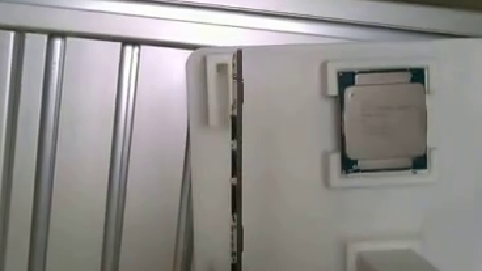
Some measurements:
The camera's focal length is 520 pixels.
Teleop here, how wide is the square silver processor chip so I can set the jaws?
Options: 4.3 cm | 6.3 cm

4.3 cm

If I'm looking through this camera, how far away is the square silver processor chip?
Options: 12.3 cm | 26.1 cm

26.1 cm

